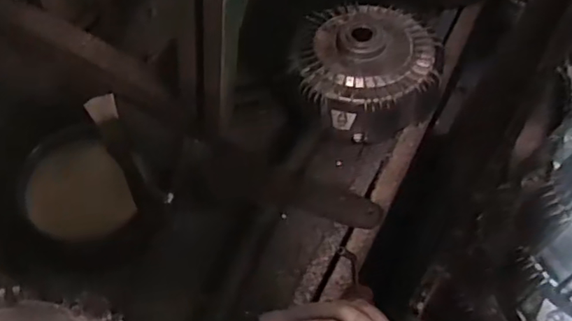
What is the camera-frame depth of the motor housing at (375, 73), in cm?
70.8
